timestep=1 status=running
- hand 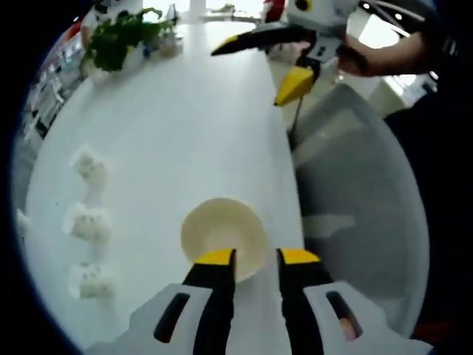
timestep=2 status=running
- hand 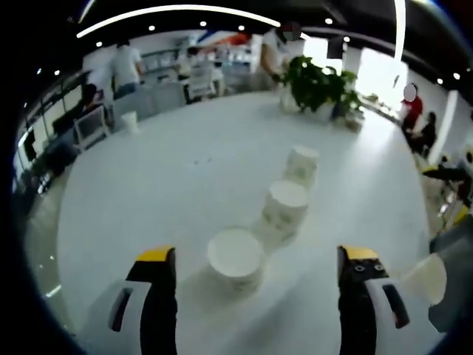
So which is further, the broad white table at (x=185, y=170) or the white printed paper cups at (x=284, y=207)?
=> The broad white table
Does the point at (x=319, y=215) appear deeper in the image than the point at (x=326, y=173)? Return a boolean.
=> False
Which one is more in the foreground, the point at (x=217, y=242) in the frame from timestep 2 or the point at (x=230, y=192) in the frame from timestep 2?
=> The point at (x=217, y=242) in the frame from timestep 2
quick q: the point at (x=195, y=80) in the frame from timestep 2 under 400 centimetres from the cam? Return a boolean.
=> True
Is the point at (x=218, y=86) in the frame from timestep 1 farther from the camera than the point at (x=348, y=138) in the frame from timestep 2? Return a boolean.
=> False
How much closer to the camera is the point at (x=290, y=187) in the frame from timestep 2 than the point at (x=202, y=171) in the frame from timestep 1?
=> 4.6 centimetres
